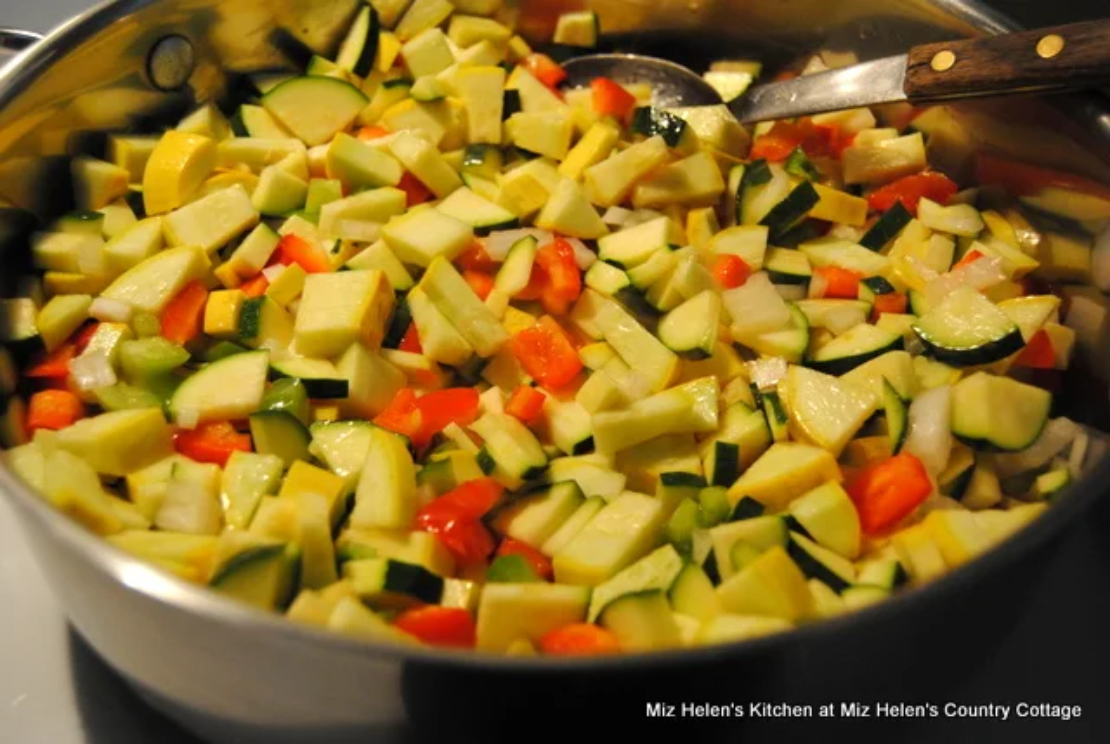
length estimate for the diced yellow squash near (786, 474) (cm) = 2.7
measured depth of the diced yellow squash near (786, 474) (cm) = 38.5
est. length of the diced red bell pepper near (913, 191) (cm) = 2.6
